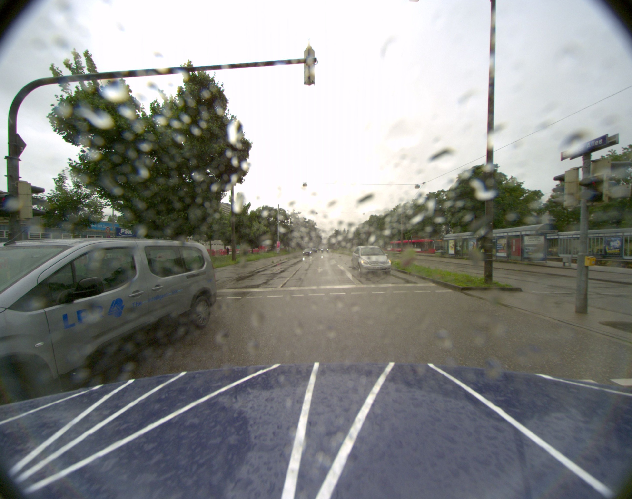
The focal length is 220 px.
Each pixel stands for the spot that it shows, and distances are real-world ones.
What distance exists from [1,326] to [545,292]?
1239cm

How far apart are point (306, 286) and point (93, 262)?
754cm

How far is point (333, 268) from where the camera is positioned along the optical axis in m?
17.1

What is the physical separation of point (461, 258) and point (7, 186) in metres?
32.1

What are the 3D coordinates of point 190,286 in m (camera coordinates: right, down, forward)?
(-2.43, 0.67, 4.26)

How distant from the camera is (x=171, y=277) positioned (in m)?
3.79

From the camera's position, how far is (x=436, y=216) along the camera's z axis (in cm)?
5890

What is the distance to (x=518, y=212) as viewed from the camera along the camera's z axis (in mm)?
55314

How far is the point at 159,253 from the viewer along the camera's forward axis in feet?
12.1

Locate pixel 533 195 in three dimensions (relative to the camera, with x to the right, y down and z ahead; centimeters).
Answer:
(5606, -1478, 5763)

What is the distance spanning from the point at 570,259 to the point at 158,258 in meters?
34.1

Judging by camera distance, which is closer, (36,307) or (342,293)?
(36,307)

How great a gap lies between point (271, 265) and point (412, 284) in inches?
573

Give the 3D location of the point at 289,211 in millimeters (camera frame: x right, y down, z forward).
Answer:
(-7984, -11434, 63383)

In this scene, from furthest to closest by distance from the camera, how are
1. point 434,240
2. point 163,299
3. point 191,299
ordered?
point 434,240 > point 191,299 > point 163,299

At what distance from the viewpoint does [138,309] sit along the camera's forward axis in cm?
300

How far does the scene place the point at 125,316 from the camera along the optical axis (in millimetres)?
2796

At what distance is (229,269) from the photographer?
1755cm

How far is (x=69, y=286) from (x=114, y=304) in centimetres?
48

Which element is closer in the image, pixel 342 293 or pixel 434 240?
pixel 342 293

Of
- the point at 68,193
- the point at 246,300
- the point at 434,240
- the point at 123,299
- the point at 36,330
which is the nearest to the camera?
the point at 36,330

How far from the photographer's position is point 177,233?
42.7ft

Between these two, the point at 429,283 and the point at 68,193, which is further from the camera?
the point at 68,193
